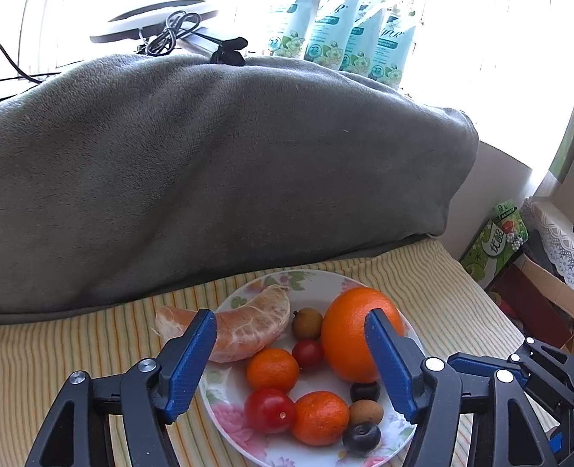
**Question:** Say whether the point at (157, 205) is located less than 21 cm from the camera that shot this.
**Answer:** yes

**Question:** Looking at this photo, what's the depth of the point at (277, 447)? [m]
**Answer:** approx. 0.124 m

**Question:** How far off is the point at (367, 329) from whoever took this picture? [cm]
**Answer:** approx. 11.2 cm

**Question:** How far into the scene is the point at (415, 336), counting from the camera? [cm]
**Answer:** approx. 19.6 cm

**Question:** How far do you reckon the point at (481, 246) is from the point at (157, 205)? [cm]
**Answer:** approx. 76.5 cm

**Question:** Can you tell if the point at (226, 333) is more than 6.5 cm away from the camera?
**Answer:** yes

